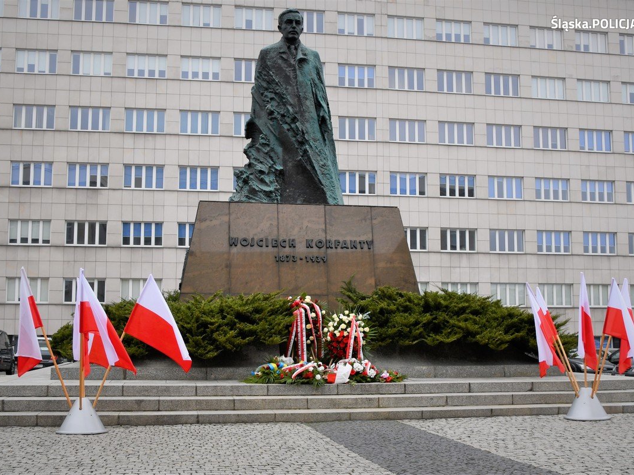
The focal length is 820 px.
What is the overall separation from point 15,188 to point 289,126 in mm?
32607

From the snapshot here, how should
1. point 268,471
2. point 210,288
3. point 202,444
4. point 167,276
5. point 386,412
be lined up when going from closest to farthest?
1. point 268,471
2. point 202,444
3. point 386,412
4. point 210,288
5. point 167,276

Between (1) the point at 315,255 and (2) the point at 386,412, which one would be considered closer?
(2) the point at 386,412

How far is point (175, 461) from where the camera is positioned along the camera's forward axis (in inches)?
330

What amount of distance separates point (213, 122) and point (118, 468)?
40.6 metres

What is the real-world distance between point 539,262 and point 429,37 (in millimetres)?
15413

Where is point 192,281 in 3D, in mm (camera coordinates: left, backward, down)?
(2326, -15197, 825)

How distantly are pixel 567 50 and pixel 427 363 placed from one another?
42796 mm

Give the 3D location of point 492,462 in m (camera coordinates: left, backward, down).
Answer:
(-1.80, -8.38, 2.31)

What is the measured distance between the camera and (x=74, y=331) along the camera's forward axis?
11424 millimetres

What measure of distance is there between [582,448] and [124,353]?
19.1 ft

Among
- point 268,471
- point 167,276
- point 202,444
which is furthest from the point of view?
point 167,276

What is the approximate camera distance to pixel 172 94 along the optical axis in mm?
47137

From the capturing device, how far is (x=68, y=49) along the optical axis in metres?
46.9

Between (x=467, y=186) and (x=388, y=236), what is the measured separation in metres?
34.6

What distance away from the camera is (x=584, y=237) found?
168 feet

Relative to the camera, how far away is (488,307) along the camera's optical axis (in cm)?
1522

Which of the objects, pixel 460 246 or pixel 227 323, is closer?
pixel 227 323

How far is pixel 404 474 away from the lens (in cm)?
779

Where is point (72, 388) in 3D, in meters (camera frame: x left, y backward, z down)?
(3.68, -12.23, 2.27)

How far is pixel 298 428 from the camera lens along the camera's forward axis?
1091 cm

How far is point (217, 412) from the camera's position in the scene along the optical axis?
11476 mm

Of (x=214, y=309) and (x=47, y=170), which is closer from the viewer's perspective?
(x=214, y=309)
